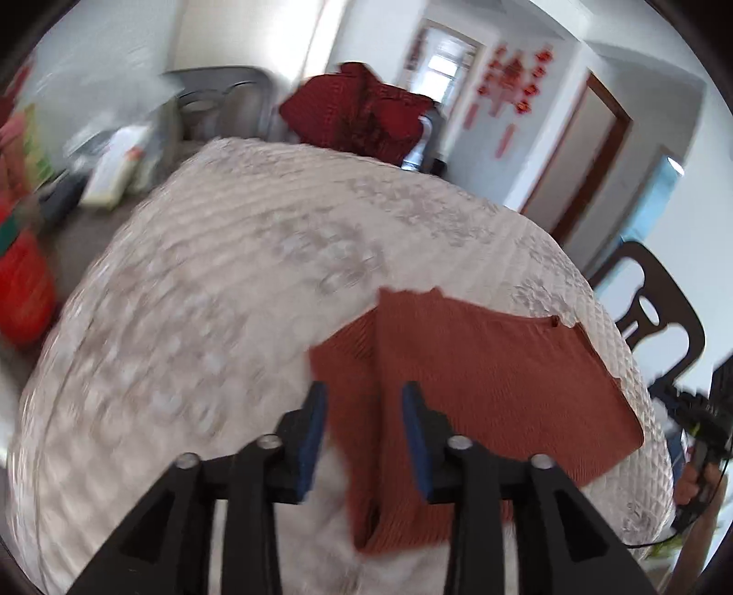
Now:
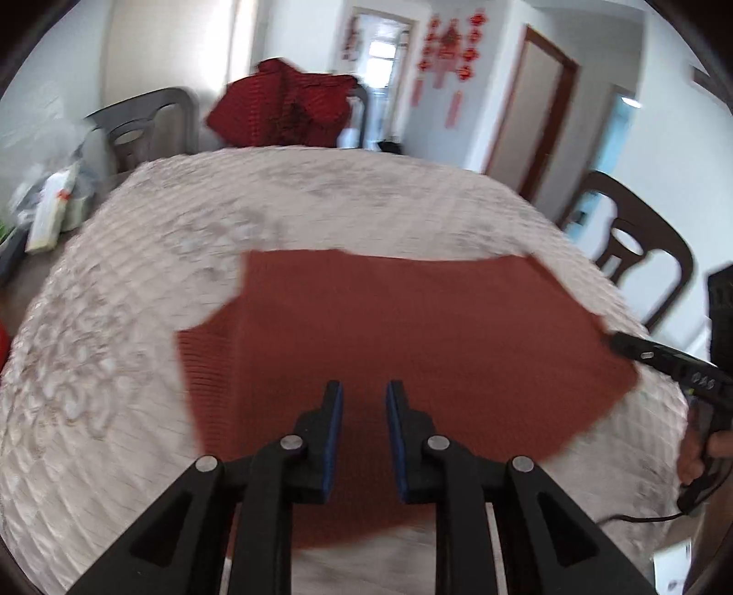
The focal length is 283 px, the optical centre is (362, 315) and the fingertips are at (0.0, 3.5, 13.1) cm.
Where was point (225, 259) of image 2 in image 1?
[332, 273]
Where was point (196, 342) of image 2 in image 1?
[328, 360]
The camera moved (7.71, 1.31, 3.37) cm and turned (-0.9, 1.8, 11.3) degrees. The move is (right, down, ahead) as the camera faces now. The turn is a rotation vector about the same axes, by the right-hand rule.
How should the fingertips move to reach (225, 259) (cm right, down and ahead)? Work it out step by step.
In image 1: (332, 273)
Lens distortion: too large to triangulate
Estimated depth ≈ 22.5 cm
Right of the camera ≈ -12.0 cm
Down from the camera ≈ -4.9 cm
From the fingertips = (right, down, depth) - fingertips = (-12.0, -4.9, 22.5) - (0.0, 3.5, 13.1) = (-12.0, -8.4, 9.4) cm
Would the fingertips close on that exact spot? no
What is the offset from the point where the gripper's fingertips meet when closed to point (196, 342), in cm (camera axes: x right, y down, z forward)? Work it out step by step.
In image 1: (328, 360)
Lens distortion: too large to triangulate
Estimated depth ≈ 15.3 cm
Right of the camera ≈ -10.3 cm
Down from the camera ≈ 1.7 cm
From the fingertips = (right, down, depth) - fingertips = (-10.3, 1.7, 15.3) - (0.0, 3.5, 13.1) = (-10.3, -1.8, 2.2) cm
Would the fingertips close on that exact spot? no
